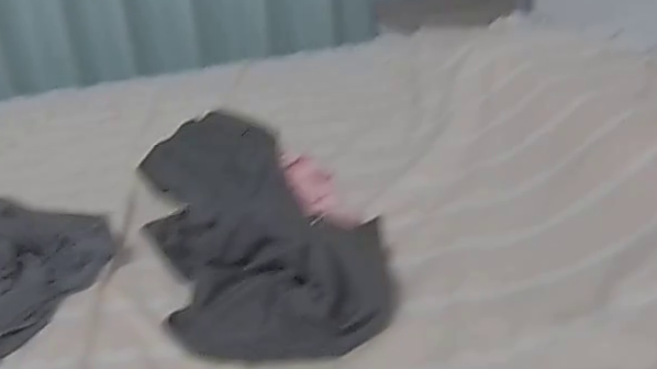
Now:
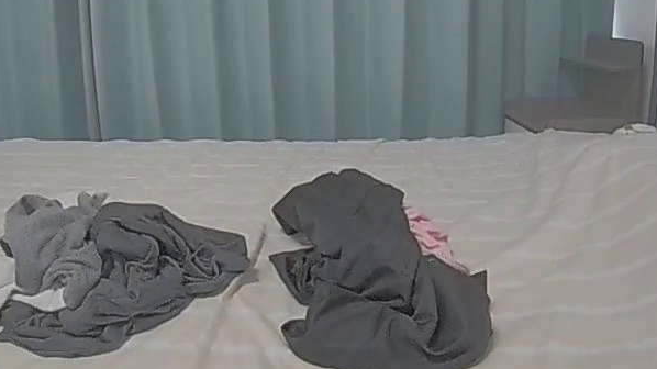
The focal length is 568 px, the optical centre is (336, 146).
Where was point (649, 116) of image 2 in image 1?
[525, 3]
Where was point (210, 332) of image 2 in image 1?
[86, 339]
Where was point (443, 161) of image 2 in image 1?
[316, 81]
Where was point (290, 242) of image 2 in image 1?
[162, 205]
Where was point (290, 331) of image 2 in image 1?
[175, 324]
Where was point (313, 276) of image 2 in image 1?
[190, 251]
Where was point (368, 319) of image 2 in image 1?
[258, 300]
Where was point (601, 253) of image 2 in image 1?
[497, 169]
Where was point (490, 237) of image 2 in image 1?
[378, 166]
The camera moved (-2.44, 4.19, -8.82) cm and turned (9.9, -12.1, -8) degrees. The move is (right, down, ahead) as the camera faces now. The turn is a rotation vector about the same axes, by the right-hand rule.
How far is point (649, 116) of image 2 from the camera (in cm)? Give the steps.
In image 1: (525, 3)
Lens distortion: too large to triangulate
Depth ≈ 149.1 cm
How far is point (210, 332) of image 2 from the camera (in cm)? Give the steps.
In image 1: (86, 339)
Lens distortion: too large to triangulate
Depth ≈ 59.5 cm
